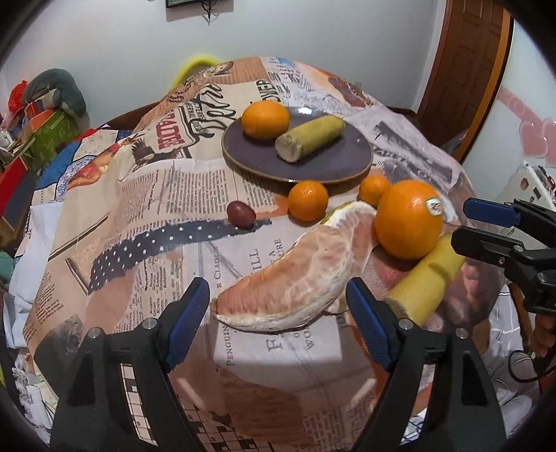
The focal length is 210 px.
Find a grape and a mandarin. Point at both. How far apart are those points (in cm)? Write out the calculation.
Grape: at (240, 214), depth ≈ 18.0 cm
Mandarin: at (266, 118), depth ≈ 24.4 cm
Gap across the image ≈ 12.4 cm
Depth gap = 24.4 - 18.0 = 6.4 cm
Distance = √(gap across the image² + depth gap²) = √(12.4² + 6.4²) = 14.0 cm
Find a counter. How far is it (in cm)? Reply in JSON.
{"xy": [167, 195], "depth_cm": 19.4}
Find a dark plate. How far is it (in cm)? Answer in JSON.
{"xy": [334, 167], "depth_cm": 24.2}
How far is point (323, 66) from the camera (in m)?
1.29
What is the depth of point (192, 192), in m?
0.20
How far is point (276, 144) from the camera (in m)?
0.24
